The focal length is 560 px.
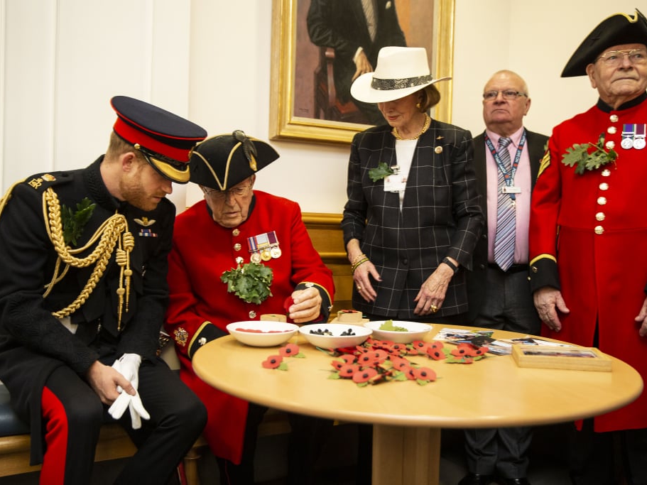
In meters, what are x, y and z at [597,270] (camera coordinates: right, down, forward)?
(1.18, 0.12, 2.40)

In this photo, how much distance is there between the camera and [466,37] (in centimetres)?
386

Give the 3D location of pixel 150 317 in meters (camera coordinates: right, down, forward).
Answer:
(-0.71, 0.31, 2.28)

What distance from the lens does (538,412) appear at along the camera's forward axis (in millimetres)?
1153

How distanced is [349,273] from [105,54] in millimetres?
1737

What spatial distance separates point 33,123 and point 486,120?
2.31 metres

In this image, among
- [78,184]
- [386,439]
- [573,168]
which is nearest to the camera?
[386,439]

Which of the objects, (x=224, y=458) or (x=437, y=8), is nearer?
(x=224, y=458)

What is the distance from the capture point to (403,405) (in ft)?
3.93

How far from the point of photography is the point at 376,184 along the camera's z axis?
8.88 ft

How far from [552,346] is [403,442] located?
568 mm

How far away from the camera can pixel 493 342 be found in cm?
187

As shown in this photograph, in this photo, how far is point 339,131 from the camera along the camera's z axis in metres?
3.33

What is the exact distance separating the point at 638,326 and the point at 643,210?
49 cm

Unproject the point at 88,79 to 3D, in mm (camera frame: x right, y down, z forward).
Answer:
(-1078, -749, 2576)

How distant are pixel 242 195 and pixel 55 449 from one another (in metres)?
1.22

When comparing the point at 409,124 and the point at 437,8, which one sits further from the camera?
the point at 437,8

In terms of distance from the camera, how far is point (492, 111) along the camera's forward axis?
3095 mm

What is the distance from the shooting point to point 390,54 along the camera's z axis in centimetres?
267

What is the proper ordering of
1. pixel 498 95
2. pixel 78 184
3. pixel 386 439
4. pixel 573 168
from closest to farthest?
pixel 386 439
pixel 78 184
pixel 573 168
pixel 498 95

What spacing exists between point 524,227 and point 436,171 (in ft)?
1.98

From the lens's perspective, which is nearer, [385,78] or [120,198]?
[120,198]

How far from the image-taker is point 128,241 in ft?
7.23
